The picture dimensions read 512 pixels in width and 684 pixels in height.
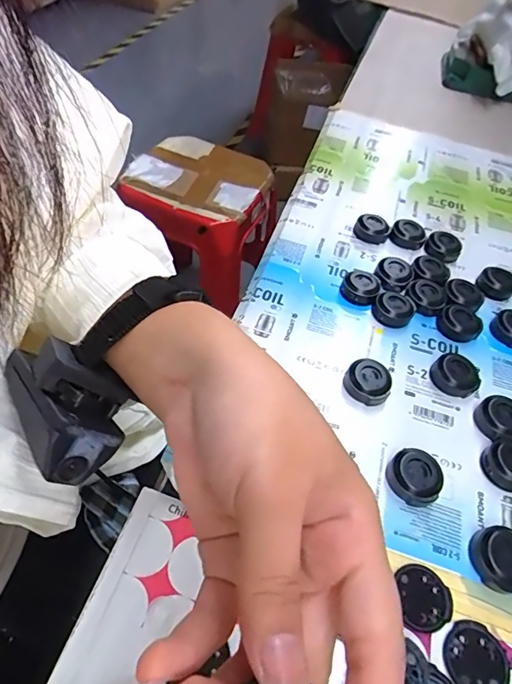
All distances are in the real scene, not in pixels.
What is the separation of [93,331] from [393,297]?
0.23 m

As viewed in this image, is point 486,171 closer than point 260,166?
Yes

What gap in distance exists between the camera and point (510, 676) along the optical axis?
210mm

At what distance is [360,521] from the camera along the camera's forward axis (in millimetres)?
138

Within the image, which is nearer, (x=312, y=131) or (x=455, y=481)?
(x=455, y=481)

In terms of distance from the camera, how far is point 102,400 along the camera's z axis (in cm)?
19.3

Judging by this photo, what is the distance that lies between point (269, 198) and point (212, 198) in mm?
150

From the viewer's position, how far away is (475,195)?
46.8 cm

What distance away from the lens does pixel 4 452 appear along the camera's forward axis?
0.19 meters

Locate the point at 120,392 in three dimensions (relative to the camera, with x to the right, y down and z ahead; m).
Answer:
(-0.059, 0.022, 0.197)

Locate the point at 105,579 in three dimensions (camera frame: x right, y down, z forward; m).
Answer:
(-0.072, 0.114, 0.216)

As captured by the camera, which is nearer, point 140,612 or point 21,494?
point 21,494

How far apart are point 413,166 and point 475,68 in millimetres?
263

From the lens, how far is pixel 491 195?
47.3cm

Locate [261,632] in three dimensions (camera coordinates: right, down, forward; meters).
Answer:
(0.001, 0.074, 0.115)

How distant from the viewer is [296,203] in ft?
1.41

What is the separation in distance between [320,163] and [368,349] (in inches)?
9.71

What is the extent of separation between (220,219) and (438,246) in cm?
59.0

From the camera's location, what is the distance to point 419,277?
36.6 cm

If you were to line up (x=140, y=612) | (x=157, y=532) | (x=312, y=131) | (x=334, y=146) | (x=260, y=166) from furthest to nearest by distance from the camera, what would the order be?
(x=312, y=131) → (x=260, y=166) → (x=334, y=146) → (x=157, y=532) → (x=140, y=612)

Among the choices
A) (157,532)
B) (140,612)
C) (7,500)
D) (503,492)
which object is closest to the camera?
(7,500)

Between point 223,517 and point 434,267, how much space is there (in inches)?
11.55

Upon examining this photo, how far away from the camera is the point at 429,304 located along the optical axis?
34.5cm
